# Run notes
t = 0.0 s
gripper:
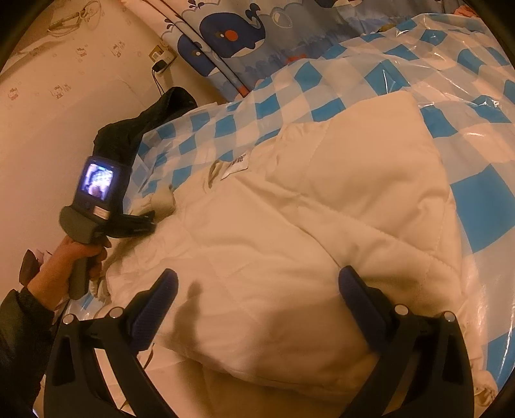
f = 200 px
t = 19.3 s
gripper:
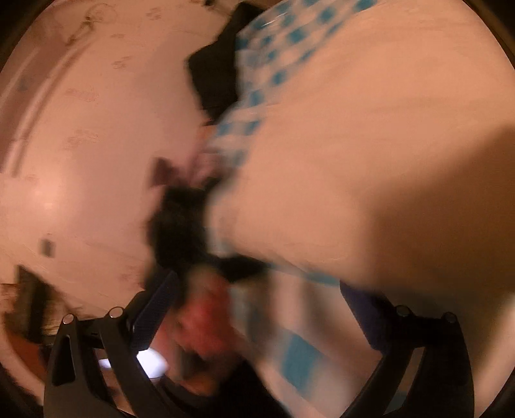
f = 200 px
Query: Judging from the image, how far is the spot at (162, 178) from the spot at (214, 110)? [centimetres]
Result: 38.0cm
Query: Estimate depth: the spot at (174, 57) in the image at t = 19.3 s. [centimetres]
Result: 76.9cm
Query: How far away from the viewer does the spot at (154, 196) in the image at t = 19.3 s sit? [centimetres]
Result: 51.0cm
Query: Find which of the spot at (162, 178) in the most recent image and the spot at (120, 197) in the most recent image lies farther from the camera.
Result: the spot at (120, 197) in the most recent image
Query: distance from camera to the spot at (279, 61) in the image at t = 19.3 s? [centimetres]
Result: 44.8cm
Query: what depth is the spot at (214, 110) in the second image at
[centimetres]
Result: 71.3cm
